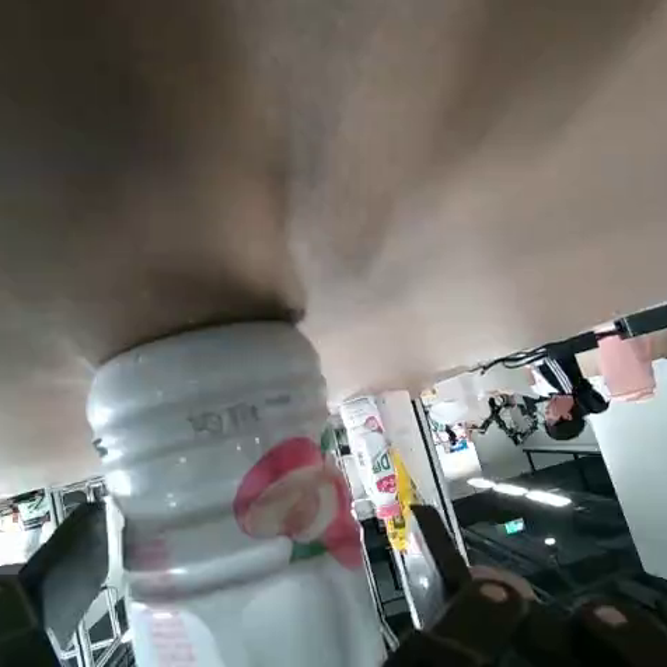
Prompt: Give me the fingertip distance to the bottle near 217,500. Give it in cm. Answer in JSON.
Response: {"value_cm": 4.1}

